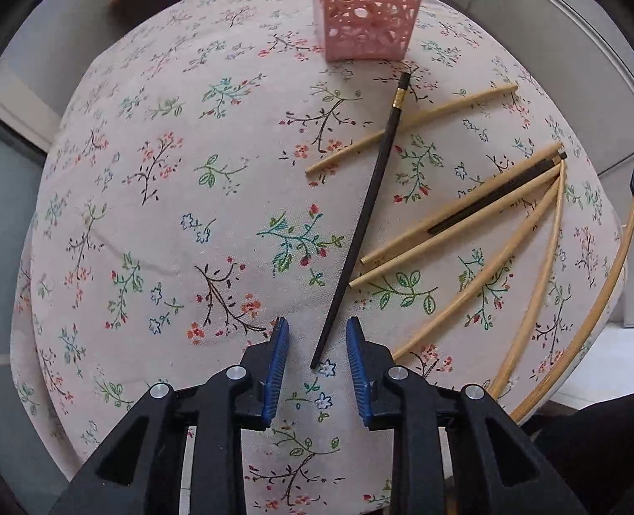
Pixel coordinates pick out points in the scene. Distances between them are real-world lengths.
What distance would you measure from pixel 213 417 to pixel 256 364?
0.099 feet

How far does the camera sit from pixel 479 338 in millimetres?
120

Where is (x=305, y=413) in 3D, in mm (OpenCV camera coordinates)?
(-6, 82, 115)

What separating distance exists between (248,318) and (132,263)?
0.09 metres

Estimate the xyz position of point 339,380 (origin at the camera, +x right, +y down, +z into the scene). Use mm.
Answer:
(11, 62, 119)

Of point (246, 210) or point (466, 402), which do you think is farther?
point (246, 210)

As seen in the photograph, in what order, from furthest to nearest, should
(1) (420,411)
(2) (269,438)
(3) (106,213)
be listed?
(3) (106,213), (2) (269,438), (1) (420,411)

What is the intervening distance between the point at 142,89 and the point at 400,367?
29.3cm

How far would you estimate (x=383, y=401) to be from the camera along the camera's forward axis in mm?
69

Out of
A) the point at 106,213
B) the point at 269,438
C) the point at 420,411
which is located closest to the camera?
the point at 420,411

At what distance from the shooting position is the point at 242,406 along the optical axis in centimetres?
6.7

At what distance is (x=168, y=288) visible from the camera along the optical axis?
12.8 centimetres

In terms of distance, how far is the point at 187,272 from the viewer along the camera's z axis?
0.424ft

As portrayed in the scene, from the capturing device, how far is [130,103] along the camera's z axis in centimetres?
15.9

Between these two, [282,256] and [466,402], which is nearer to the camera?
[466,402]

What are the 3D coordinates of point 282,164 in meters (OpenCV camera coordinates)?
(-0.020, -0.054, 0.140)

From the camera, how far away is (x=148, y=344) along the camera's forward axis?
122 millimetres

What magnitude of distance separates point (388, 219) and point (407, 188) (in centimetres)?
2.3

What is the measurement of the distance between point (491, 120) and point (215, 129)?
21.0cm

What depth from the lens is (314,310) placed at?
0.411 feet

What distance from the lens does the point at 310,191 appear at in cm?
13.7

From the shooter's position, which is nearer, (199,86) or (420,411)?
(420,411)

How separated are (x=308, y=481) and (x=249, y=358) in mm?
97
